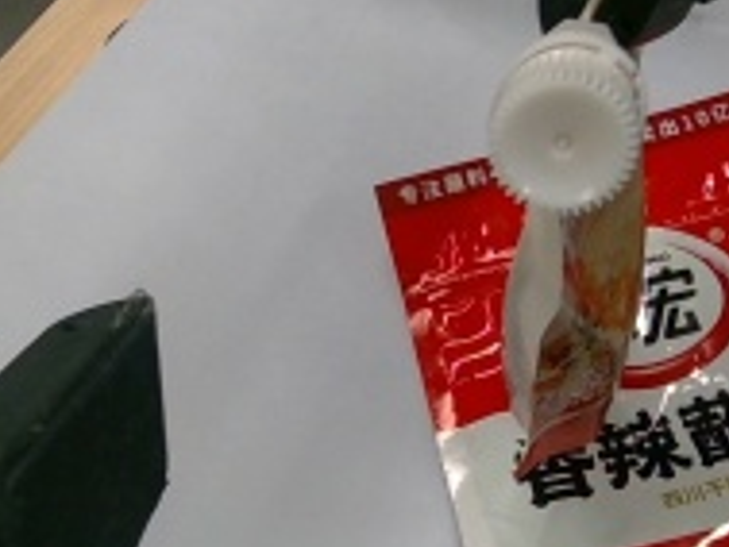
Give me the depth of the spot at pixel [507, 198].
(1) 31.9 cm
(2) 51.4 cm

1

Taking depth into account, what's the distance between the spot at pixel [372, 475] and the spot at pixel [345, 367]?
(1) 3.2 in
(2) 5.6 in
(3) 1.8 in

3

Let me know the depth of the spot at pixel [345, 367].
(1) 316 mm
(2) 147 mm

1

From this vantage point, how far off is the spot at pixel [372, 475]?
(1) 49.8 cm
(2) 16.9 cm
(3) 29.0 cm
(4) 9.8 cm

3

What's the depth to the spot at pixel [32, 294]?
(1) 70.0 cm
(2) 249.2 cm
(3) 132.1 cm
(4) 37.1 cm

4

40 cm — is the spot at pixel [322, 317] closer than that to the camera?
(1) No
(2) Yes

2

